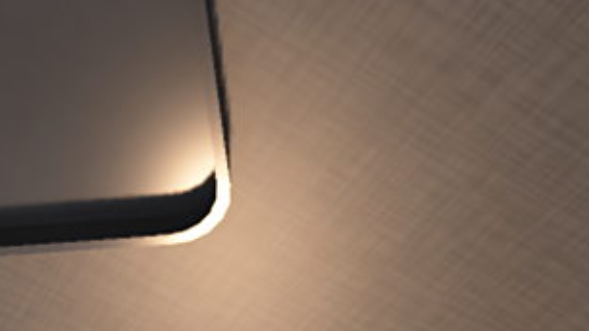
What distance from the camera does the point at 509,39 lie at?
232 mm

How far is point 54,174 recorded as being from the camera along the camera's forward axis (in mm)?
245

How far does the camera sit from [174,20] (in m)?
0.218

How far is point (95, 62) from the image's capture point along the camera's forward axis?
0.223 m

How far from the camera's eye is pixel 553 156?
256mm

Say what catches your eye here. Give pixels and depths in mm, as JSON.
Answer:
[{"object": "tray", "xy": [12, 27], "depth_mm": 215}]

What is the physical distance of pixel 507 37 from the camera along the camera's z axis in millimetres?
231

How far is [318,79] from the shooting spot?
0.235m

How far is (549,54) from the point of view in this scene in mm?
235
